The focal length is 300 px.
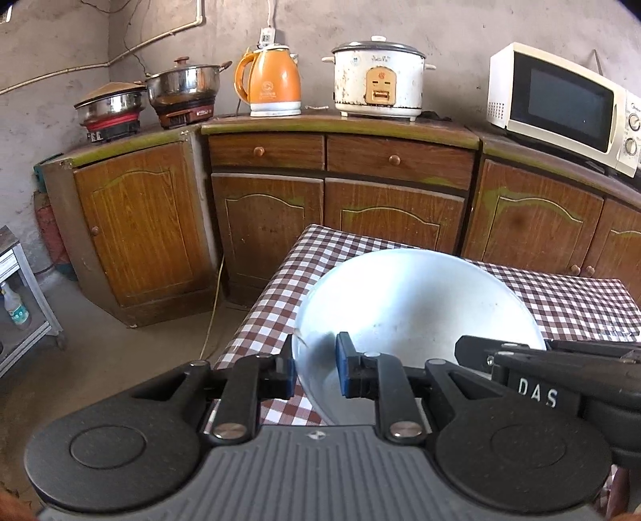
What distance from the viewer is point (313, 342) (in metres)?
0.147

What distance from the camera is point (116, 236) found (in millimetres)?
815

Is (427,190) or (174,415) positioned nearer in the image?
(174,415)

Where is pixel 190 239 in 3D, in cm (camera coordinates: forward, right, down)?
(95.3, -44.0, -11.6)

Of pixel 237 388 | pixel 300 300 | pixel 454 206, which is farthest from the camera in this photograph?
pixel 454 206

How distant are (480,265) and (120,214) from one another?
1028 mm

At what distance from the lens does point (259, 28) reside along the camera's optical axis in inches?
37.64

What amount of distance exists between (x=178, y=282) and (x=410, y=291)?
39.68 inches

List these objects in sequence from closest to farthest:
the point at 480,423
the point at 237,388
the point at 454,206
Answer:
1. the point at 480,423
2. the point at 237,388
3. the point at 454,206

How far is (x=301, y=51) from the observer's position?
3.223 feet

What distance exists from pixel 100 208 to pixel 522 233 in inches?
48.32

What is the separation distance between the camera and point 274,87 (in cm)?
77.1

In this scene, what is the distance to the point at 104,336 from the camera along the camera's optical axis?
0.975 meters

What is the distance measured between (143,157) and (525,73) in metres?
1.081

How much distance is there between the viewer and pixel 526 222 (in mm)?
621

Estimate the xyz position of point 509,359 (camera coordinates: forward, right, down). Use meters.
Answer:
(0.095, 0.073, 0.033)

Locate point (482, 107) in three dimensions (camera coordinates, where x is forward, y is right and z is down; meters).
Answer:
(0.879, 0.617, -0.628)

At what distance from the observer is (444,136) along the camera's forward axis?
0.605 meters

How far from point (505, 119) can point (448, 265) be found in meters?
0.708

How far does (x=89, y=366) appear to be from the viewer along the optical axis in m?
0.844

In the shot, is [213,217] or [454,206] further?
[213,217]

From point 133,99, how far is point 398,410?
1.289 meters
